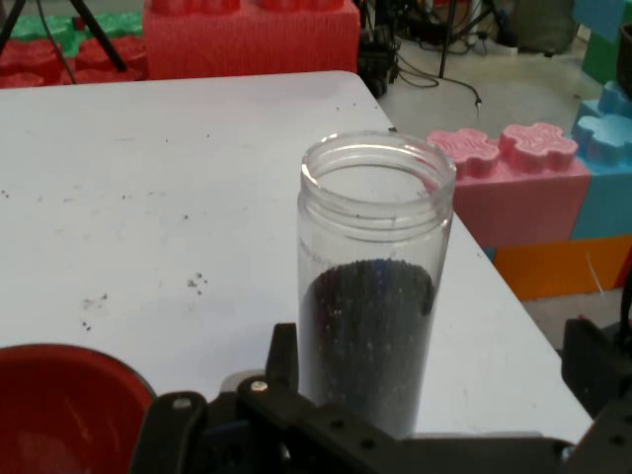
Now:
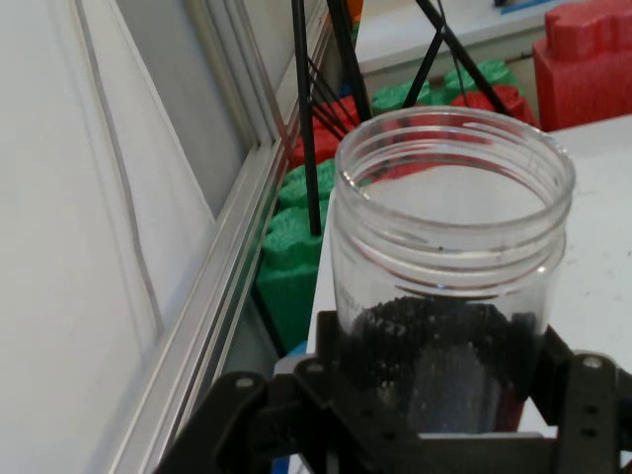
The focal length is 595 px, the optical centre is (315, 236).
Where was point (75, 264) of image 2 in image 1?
out of view
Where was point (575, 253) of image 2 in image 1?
[78, 190]
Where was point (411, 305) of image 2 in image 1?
moved
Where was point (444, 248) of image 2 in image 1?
moved
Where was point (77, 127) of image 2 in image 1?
out of view
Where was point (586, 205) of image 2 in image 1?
[118, 149]
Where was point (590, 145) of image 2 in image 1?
[157, 97]
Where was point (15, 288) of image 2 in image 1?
out of view
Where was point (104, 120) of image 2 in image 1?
out of view
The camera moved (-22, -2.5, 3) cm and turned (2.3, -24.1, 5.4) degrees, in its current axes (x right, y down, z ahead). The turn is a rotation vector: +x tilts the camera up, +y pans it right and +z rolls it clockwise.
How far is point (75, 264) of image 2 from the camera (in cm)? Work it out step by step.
In image 1: out of view, so can't triangulate
Depth by eye ≈ 60.4 cm
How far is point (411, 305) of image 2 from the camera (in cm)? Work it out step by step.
In image 1: it moved, so can't triangulate
Depth by eye ≈ 14.1 cm
